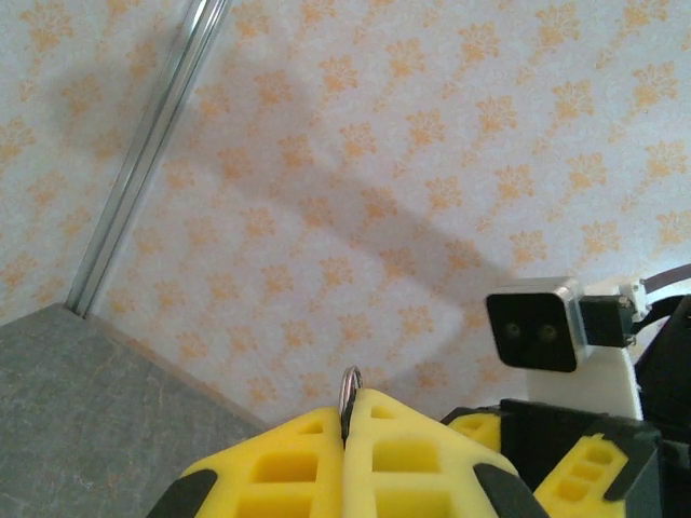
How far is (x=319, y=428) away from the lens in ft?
0.260

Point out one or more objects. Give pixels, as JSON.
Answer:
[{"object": "small metal split ring", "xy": [351, 376]}]

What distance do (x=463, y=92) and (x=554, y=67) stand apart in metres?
0.116

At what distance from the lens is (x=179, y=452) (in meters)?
0.568

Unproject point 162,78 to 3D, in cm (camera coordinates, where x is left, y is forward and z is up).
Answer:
(25.3, 59.9, 25.9)

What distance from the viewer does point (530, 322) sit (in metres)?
0.207

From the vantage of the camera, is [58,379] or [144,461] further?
[58,379]

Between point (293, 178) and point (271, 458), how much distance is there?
1.931 ft

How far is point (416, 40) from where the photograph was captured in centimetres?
56.5

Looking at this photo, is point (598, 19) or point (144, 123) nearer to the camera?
point (598, 19)

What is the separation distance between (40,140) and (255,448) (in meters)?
0.546

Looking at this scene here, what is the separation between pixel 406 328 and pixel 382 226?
16.4 cm

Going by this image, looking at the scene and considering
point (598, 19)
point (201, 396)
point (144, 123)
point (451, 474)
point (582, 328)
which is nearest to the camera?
point (451, 474)

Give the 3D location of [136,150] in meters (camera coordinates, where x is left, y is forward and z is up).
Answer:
(0.305, 0.633, 0.164)

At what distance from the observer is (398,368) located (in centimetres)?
67.4

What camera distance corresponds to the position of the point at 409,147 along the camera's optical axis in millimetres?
598

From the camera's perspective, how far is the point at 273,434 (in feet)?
0.250

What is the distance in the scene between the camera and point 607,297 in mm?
195
